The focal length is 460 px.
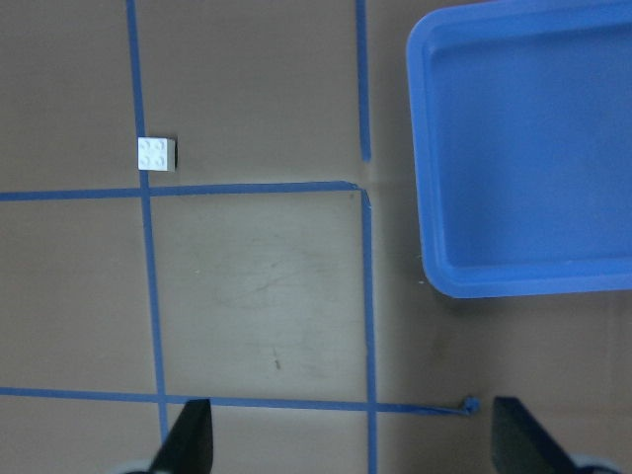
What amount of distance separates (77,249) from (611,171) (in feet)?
1.851

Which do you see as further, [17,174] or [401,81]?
[17,174]

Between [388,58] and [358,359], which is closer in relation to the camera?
[388,58]

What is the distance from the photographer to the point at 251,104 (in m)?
0.474

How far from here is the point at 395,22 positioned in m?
0.446

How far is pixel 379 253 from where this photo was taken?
18.71 inches

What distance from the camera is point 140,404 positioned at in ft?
1.750

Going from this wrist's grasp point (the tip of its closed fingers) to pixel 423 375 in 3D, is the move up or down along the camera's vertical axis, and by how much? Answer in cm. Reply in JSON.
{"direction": "down", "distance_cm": 8.7}

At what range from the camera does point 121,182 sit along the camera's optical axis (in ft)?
1.650

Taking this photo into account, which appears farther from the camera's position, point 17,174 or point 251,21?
point 17,174

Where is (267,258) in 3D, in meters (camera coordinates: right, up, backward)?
(-0.055, -0.021, -0.492)

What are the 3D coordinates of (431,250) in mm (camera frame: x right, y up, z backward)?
(107, -11, -437)

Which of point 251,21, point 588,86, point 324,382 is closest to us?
point 588,86

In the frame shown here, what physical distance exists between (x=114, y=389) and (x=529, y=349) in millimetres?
464

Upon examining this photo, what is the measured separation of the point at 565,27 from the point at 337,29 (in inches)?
8.36

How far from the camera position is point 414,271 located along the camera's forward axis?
18.61 inches

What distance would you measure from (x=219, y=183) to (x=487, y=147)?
0.275m

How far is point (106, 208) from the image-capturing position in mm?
509

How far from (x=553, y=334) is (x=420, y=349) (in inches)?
5.23

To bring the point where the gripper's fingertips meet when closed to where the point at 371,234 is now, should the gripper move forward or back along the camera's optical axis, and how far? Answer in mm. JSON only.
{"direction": "forward", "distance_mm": 314}

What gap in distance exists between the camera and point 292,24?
0.459m

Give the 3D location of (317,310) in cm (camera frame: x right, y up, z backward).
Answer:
(-0.1, -7.7, -49.2)

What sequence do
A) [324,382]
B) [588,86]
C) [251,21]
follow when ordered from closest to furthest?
[588,86]
[251,21]
[324,382]

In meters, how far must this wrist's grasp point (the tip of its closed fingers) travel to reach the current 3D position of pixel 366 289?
0.324

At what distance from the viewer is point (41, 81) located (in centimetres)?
50.1

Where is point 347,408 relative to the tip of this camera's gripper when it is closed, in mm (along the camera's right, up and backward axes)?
(19, -128, -340)

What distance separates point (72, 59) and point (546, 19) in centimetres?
47.8
